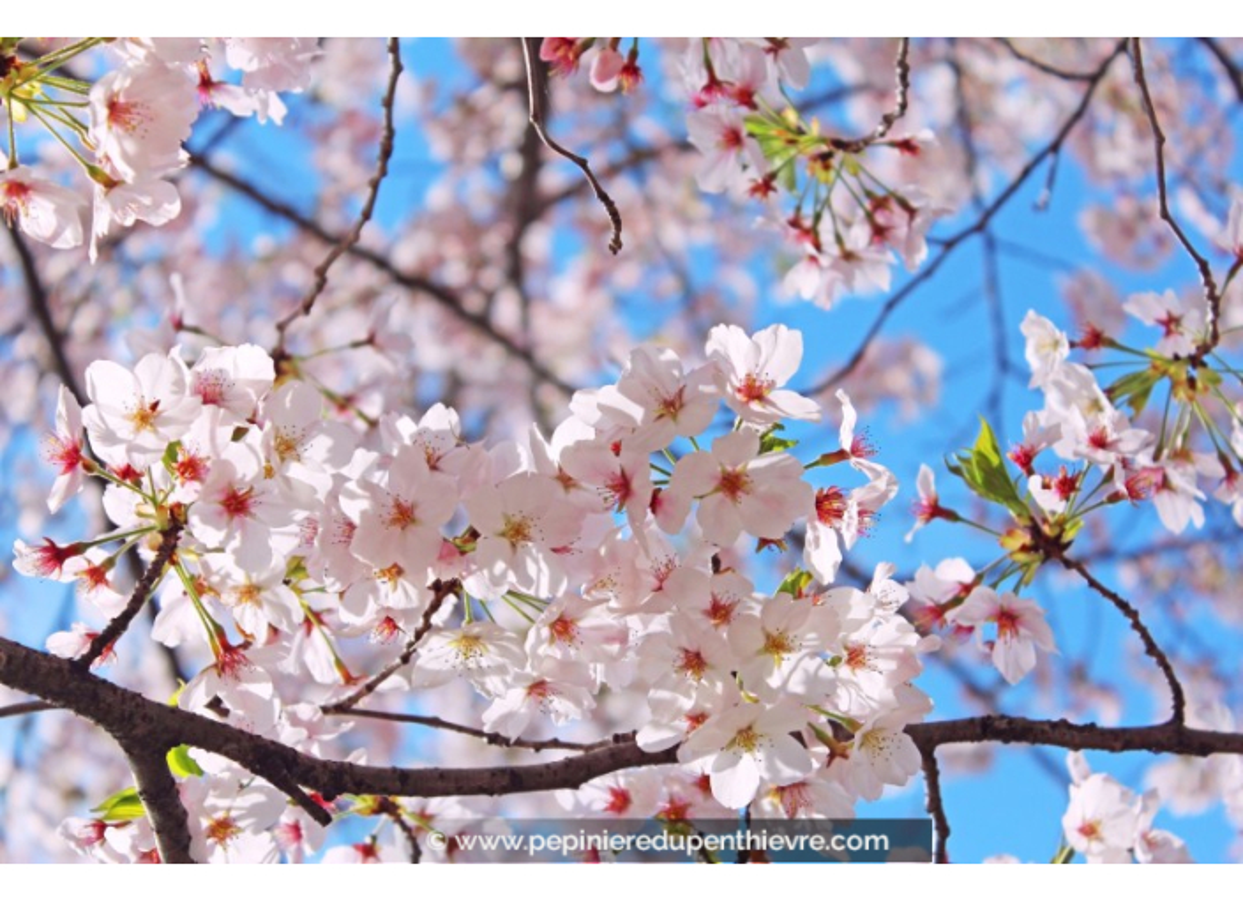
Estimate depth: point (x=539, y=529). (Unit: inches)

Estimated at 17.3 inches.

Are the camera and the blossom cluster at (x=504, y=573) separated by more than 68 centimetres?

No.

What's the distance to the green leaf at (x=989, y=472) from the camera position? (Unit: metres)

Somewhere near 0.531 metres.

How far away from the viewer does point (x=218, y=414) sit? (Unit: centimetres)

Roughly 45.3 centimetres from the viewpoint.

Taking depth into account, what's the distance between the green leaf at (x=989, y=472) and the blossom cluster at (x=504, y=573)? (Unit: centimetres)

They're about 15.9 centimetres apart.

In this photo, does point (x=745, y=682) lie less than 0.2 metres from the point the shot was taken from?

No.

